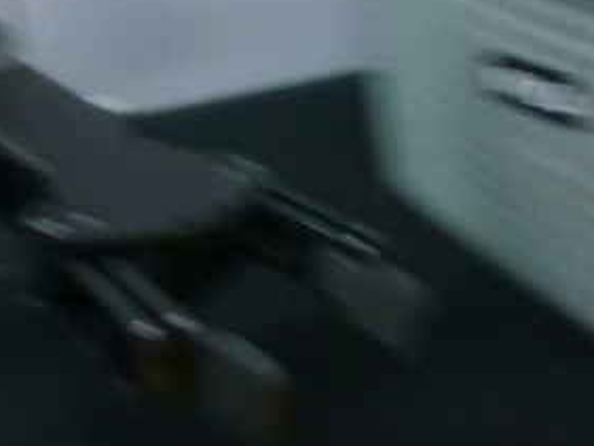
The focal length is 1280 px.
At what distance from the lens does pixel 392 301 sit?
0.384 metres

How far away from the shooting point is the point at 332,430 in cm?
48.6

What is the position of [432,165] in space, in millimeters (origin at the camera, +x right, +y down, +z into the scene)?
(63, -27, 600)

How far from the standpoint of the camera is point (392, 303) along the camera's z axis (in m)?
0.384

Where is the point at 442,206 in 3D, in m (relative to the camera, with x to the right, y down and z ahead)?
(0.070, -0.008, 0.612)

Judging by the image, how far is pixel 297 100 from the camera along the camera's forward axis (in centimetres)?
77.4

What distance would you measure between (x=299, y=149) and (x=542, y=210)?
213 mm

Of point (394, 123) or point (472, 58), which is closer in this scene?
point (472, 58)

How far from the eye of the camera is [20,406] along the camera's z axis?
20.40 inches

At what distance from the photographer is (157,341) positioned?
1.105ft

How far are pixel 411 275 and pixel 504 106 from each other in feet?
0.325

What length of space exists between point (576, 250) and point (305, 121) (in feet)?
0.853

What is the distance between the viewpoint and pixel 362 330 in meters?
0.544

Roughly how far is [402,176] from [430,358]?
0.144 m

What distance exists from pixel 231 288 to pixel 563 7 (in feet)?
0.670

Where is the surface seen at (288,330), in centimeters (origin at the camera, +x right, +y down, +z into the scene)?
(-0.4, 4.6, 54.8)

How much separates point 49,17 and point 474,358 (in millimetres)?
331

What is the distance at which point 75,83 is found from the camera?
0.736 m

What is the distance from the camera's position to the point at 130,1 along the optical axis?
2.365 feet
